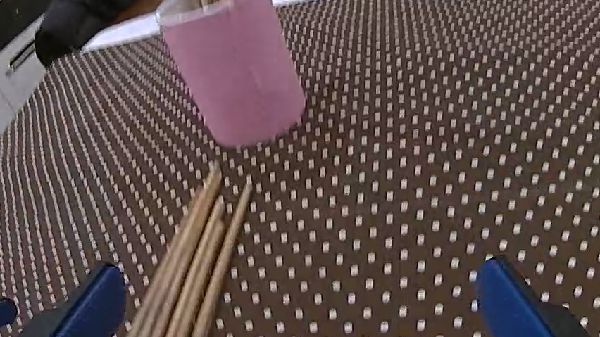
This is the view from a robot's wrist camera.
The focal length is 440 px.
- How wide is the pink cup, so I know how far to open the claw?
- 0.076 m, roughly.
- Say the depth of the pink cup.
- About 0.276 m from the camera.
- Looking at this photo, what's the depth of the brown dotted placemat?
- 0.245 m.
